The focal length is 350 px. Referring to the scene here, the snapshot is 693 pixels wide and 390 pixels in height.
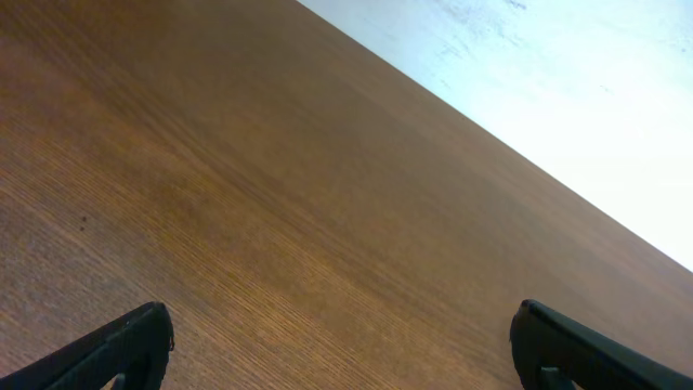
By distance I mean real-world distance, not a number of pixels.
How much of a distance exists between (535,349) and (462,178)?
390 mm

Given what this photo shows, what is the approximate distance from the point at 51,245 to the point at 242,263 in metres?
0.108

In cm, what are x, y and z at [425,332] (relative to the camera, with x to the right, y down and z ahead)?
(6.0, 10.7, 27.5)

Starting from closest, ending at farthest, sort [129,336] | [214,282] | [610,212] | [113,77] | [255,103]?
[129,336], [214,282], [113,77], [255,103], [610,212]

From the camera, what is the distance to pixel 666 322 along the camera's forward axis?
0.448 metres

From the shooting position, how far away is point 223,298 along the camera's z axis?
22.4 cm

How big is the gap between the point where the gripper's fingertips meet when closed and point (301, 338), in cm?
14.9

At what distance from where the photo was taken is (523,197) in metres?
0.495

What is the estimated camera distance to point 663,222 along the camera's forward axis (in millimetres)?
564

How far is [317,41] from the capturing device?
528 mm

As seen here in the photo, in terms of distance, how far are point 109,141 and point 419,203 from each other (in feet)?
0.937

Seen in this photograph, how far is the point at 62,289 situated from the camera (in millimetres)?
189

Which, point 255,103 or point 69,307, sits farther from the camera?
point 255,103

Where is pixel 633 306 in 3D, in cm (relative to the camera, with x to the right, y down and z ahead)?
(36.1, 13.9, 43.9)

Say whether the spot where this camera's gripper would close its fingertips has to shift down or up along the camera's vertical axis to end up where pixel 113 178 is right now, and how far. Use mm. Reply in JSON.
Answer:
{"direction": "up", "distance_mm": 46}

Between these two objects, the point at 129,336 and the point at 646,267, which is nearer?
the point at 129,336

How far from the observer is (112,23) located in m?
0.349

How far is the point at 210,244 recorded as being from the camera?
0.799 feet

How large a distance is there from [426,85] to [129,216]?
503 mm

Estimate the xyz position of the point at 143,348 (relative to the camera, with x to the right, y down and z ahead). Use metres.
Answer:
(-0.049, 0.036, 0.083)

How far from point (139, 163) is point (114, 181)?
0.024 m

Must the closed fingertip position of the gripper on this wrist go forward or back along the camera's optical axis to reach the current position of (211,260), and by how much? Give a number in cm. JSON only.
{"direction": "forward", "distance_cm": 14.1}

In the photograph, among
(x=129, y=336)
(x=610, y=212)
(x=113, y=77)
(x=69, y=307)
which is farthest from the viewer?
(x=610, y=212)

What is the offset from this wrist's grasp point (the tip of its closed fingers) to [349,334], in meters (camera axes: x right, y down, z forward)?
(0.002, 0.063, 0.150)

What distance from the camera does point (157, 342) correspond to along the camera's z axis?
8.9 centimetres

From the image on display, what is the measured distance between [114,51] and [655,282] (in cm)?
73.7
